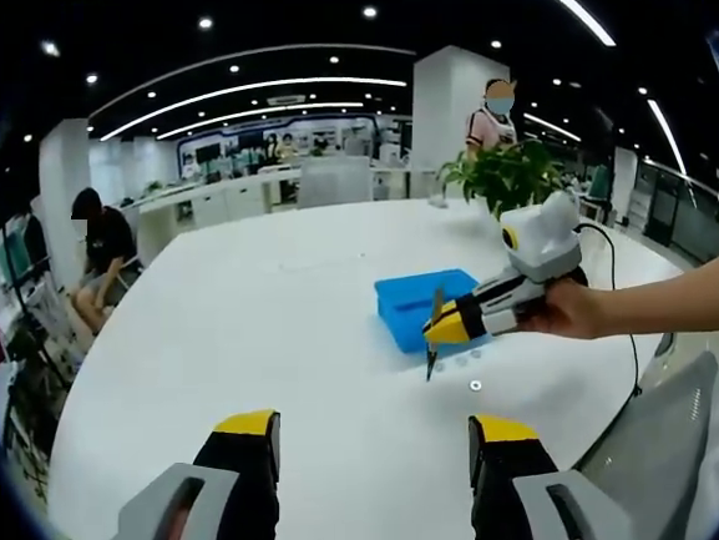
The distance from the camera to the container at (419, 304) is 44.2 centimetres.
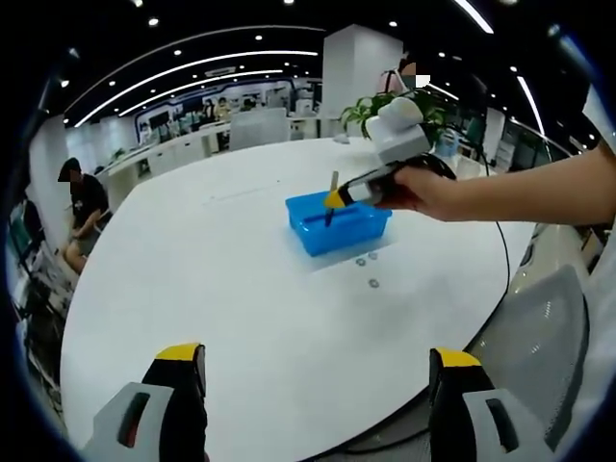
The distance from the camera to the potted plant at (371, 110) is 59.9 centimetres.
